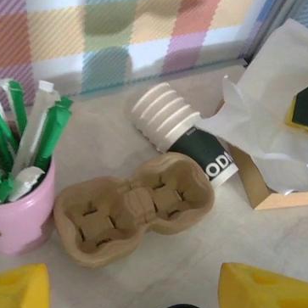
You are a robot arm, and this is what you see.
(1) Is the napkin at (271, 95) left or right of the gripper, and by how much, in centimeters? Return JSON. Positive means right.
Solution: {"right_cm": 17.2}
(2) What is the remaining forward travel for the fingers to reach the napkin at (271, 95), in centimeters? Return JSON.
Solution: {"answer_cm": 32.7}
